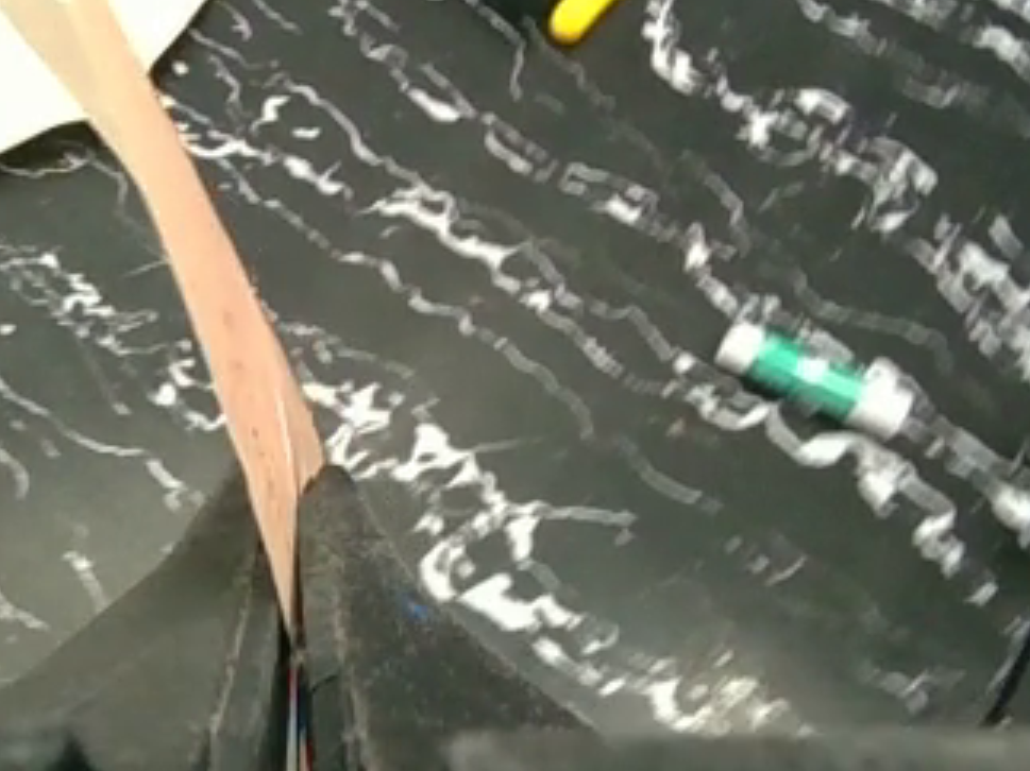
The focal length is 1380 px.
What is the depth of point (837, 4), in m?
0.716
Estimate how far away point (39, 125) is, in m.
0.621
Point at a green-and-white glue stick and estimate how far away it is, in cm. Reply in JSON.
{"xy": [849, 396], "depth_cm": 59.5}
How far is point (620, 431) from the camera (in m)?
0.595
